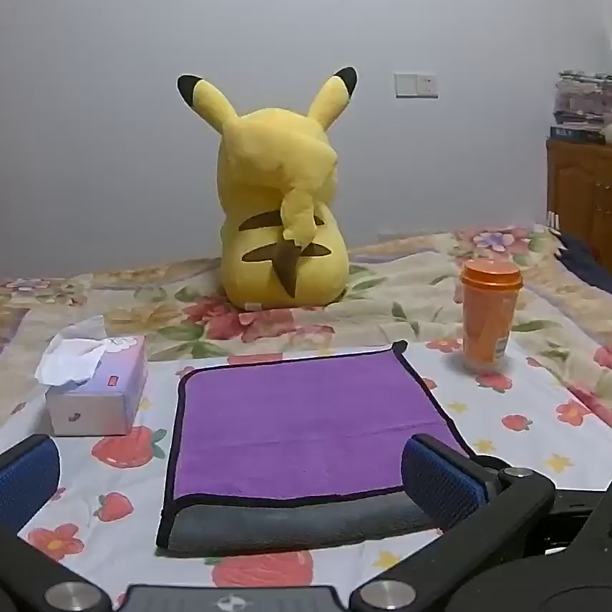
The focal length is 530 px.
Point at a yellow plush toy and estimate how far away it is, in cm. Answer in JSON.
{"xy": [283, 245], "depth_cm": 89.1}
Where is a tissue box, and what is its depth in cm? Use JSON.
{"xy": [95, 406], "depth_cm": 56.2}
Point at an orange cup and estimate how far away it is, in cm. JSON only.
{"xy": [493, 283], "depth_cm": 59.4}
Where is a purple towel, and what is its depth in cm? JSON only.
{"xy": [322, 429], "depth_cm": 55.3}
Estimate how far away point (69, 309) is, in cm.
102.6
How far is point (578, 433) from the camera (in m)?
0.483
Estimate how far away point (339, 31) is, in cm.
171.9
